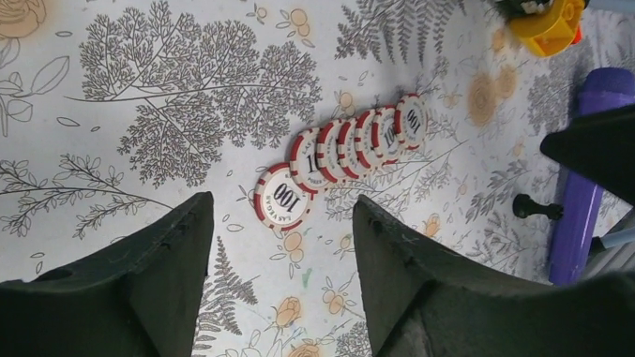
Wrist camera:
Prompt: does the gripper need to shift left to line up with the small black knob seen at (528, 208)
Response: no

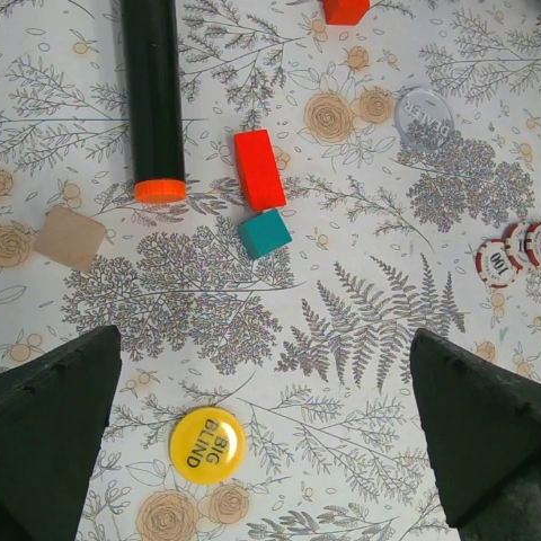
Prompt: does the gripper need to shift left to line up with the yellow BIG BLIND button seen at (207, 442)
Response: yes

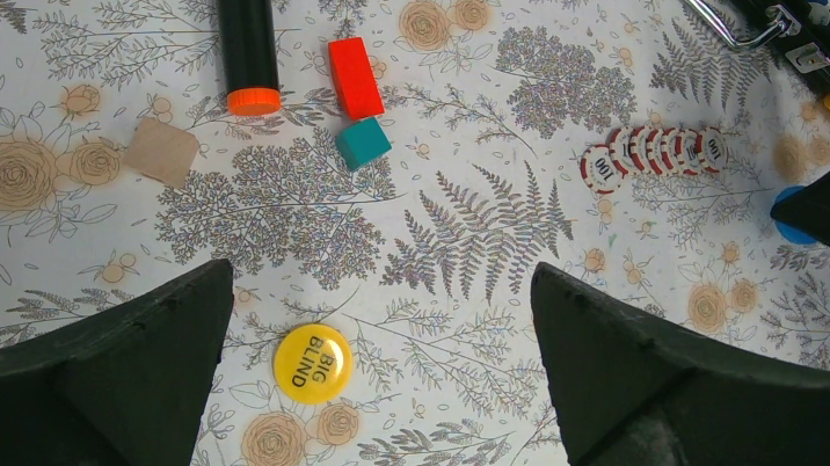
Prompt: does the gripper need to shift left to line up with the small tan square seen at (162, 150)
Response: yes

